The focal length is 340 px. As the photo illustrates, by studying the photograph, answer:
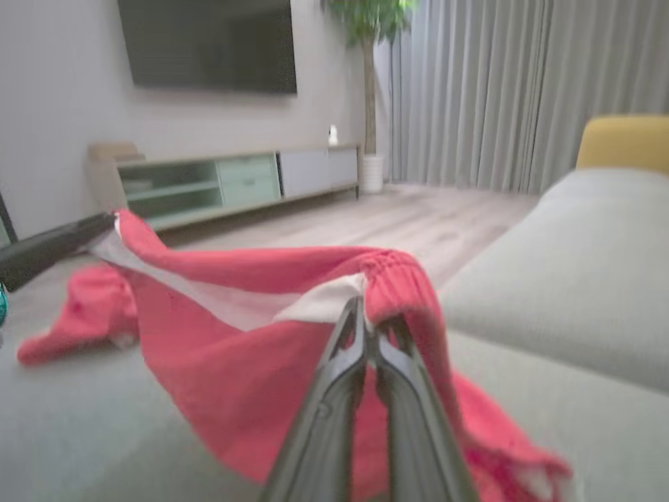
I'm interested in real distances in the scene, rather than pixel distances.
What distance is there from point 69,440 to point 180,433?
0.10 m

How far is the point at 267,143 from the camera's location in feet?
9.24

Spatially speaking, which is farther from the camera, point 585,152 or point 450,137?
point 450,137

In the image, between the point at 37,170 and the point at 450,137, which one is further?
the point at 450,137

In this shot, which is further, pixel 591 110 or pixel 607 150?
pixel 591 110

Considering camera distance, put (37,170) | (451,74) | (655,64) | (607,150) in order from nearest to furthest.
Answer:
(37,170)
(607,150)
(655,64)
(451,74)

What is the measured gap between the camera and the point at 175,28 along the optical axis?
210.0 centimetres

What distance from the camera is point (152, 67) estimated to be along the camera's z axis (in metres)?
2.05

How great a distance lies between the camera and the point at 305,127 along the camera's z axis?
3.09m

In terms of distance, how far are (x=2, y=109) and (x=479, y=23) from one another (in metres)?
3.54

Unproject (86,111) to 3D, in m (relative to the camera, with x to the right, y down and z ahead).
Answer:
(-1.280, -0.718, 1.927)

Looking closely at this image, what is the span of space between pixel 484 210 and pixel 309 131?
1641 mm

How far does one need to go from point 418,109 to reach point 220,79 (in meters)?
2.21

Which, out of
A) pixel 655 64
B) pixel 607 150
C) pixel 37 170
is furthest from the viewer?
pixel 655 64

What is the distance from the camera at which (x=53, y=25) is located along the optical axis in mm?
1763

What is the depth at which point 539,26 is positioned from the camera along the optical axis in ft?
9.46

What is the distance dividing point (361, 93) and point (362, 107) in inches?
5.27

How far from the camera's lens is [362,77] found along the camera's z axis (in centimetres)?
353.3

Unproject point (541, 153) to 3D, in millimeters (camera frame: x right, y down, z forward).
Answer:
(1936, -924, 3113)

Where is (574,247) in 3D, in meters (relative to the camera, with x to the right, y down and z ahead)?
(0.511, -0.008, 0.685)

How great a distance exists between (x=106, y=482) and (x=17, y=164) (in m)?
2.10

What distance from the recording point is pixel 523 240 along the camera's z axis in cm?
78.7

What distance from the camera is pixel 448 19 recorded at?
335.1 centimetres
